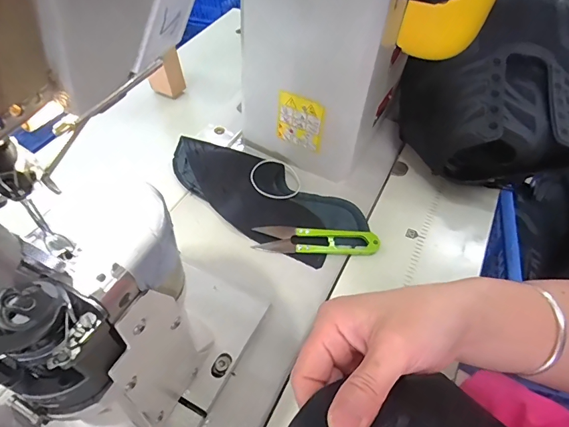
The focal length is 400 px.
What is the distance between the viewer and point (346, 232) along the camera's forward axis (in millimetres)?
387

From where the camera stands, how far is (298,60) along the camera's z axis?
0.352 metres

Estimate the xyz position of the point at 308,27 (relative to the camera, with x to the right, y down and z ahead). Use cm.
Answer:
(2.0, -15.2, 32.6)

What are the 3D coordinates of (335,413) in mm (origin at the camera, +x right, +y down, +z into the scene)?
(25, 97, 194)

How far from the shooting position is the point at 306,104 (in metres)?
0.382

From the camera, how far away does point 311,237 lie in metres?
0.385

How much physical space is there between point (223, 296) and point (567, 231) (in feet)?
2.354

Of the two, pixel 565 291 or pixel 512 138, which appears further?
pixel 512 138

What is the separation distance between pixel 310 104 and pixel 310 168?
0.267 feet

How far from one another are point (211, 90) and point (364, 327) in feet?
1.505

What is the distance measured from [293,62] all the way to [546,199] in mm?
686

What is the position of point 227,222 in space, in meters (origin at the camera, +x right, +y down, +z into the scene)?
(-0.057, 0.009, 0.395)

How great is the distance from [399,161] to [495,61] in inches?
5.71

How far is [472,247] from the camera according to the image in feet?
1.244

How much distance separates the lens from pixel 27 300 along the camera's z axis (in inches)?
6.12

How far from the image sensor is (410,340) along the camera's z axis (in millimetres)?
207

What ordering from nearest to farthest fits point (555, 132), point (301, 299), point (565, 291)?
point (565, 291), point (301, 299), point (555, 132)

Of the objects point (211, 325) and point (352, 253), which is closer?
point (211, 325)

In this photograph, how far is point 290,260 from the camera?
0.375 meters

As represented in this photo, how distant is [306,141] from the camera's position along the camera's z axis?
0.415m

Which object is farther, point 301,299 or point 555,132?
point 555,132

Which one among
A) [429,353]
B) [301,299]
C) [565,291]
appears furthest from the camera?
[301,299]

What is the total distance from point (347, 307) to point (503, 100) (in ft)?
1.072
